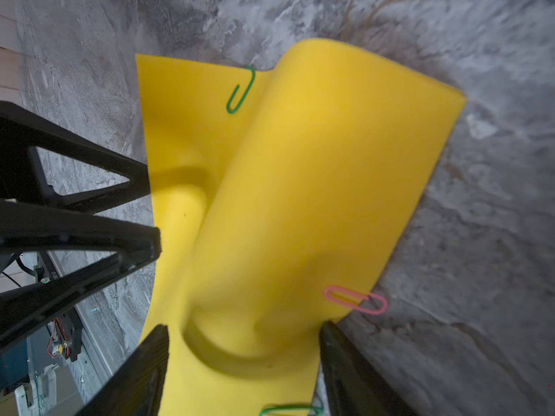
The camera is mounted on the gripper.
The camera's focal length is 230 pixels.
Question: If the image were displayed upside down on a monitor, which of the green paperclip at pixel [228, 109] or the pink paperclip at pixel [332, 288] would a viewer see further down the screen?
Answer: The green paperclip

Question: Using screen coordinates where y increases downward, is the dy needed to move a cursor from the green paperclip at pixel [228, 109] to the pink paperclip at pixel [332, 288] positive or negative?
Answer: Positive

